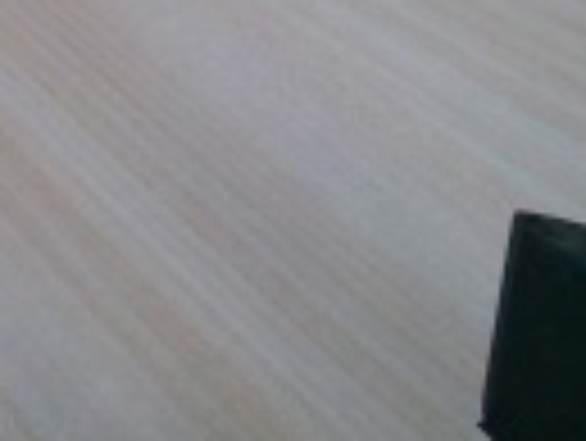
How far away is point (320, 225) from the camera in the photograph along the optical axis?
0.159 meters

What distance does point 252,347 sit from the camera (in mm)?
149

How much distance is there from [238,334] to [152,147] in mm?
37

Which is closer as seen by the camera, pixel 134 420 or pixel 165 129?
pixel 134 420

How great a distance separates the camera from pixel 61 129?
0.552ft

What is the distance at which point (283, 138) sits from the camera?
16.7 cm

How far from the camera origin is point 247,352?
0.148m

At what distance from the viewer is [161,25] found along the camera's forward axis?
18.0cm

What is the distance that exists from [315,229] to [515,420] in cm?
6.1

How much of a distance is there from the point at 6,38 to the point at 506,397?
117 mm

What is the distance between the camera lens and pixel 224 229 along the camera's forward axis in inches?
6.25

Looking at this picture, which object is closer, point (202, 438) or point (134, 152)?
point (202, 438)

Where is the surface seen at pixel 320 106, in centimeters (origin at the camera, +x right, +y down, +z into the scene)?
(0.4, -1.9, 17.0)

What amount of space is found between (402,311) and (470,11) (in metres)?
0.058

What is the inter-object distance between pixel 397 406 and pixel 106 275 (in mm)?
47

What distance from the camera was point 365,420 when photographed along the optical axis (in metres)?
0.144

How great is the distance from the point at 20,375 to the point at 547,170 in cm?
8.7

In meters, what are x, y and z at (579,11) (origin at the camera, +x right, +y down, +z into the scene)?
(0.047, -0.035, 0.179)

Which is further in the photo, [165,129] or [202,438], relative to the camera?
[165,129]

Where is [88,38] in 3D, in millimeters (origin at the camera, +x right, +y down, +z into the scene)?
(-38, -34, 179)

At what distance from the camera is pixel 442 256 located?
0.513ft
